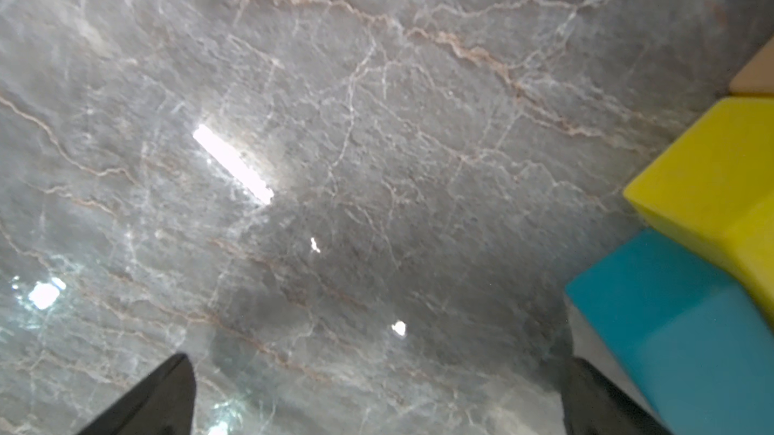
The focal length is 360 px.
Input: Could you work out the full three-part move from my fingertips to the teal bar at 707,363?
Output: 6.1 cm to the right, then 2.8 cm up, then 1.7 cm back.
